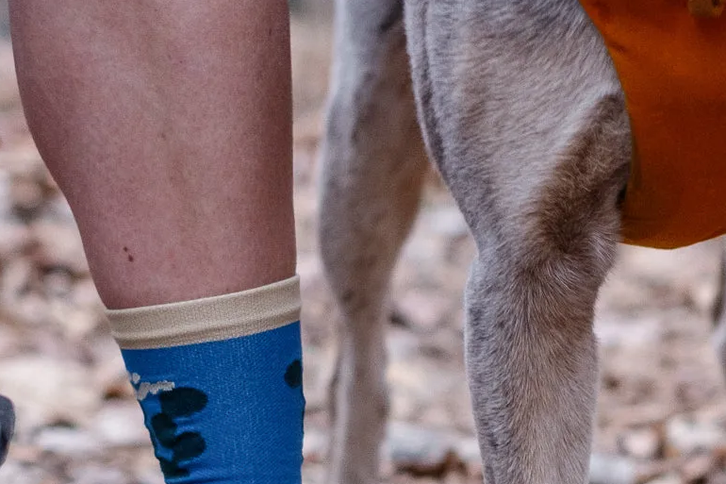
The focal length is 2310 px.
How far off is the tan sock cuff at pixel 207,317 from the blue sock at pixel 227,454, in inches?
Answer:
2.7 inches
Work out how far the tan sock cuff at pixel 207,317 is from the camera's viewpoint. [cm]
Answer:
111.5 centimetres
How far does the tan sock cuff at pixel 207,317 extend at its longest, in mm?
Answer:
92 millimetres
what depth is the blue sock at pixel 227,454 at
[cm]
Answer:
113.2 centimetres
